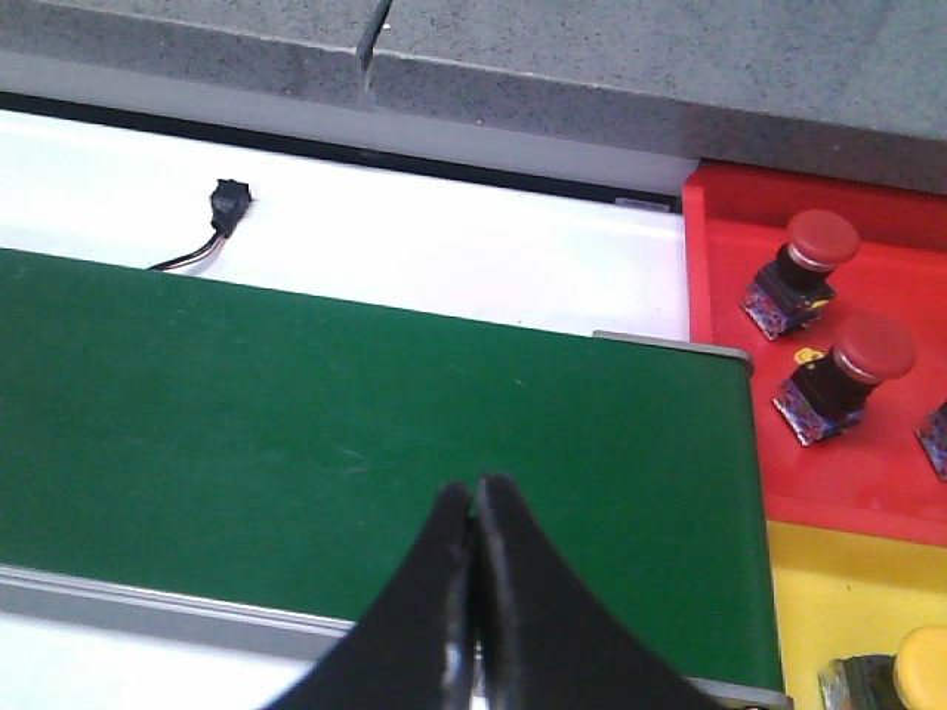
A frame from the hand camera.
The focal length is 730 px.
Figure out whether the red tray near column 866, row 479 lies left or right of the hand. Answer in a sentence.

With respect to the fingers, the red tray near column 866, row 479 is located on the right.

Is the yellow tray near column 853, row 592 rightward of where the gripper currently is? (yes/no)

yes

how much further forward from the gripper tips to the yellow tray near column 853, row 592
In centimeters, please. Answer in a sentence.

The yellow tray near column 853, row 592 lies ahead of the gripper tips, along the gripper axis, by 19.4 cm.

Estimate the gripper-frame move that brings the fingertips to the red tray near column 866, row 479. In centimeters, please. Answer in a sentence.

The hand-frame displacement from the fingertips to the red tray near column 866, row 479 is 20.7 cm to the right, 13.7 cm down and 24.4 cm forward.

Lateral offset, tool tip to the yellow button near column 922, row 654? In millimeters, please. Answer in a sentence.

For the fingers to line up with the yellow button near column 922, row 654, the hand should shift 161 mm to the right.

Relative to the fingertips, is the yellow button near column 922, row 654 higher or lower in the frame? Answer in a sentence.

The yellow button near column 922, row 654 is lower in the frame.

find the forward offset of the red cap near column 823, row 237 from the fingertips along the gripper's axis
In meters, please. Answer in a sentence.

The remaining forward travel before the fingers are even with the red cap near column 823, row 237 is 0.289 m.

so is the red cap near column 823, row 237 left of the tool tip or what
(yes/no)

no

